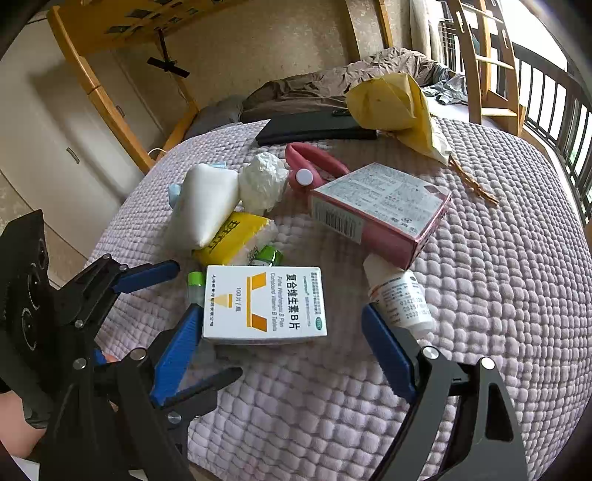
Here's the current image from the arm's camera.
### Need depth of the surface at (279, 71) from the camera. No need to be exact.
Close to 169cm.

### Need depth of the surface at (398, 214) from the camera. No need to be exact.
Close to 12cm.

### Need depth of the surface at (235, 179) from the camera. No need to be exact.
Close to 18cm.

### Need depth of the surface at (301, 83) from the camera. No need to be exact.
Close to 136cm.

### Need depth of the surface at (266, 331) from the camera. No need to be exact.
Close to 10cm.

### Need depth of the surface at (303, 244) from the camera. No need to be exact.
Close to 18cm.

